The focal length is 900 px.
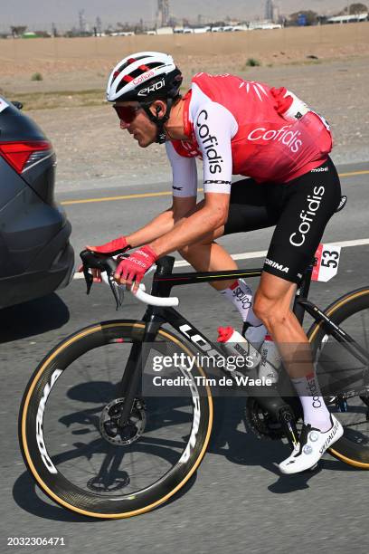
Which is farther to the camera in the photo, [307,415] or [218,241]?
[218,241]

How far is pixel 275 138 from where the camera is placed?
380 cm

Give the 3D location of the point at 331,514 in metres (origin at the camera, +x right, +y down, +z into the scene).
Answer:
(0.61, 0.98, 3.75)

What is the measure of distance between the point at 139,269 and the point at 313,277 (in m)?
0.86

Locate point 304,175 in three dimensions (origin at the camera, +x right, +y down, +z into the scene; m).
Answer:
(0.51, -0.44, 3.87)

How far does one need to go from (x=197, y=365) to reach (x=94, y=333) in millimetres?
459

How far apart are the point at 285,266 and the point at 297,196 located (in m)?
0.31

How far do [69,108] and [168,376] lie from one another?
21656 mm

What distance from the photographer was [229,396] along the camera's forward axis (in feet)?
13.2

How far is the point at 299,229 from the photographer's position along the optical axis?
3801mm

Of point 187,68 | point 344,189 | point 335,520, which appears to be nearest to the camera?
point 335,520

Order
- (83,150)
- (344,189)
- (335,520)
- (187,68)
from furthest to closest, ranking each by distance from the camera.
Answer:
1. (187,68)
2. (83,150)
3. (344,189)
4. (335,520)

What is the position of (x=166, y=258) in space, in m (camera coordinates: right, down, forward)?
(-0.07, -0.08, 3.79)

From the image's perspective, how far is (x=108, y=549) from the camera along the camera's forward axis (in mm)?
3549

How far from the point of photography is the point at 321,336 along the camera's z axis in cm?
405

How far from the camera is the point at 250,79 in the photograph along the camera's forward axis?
119ft

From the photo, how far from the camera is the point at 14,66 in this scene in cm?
6675

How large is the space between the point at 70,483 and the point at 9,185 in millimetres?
2455

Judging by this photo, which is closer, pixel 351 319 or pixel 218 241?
pixel 351 319

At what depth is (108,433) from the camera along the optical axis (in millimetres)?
3783

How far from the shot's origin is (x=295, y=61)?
62.5 m

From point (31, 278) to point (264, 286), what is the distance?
7.61 ft
